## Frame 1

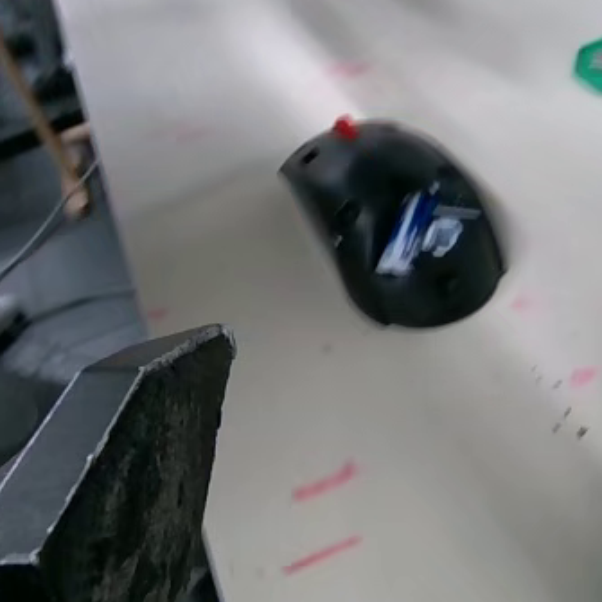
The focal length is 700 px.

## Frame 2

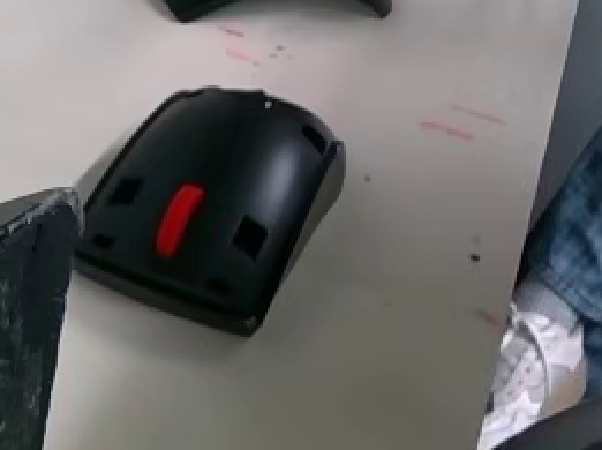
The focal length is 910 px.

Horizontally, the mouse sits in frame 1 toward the right.
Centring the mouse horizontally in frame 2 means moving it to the right.
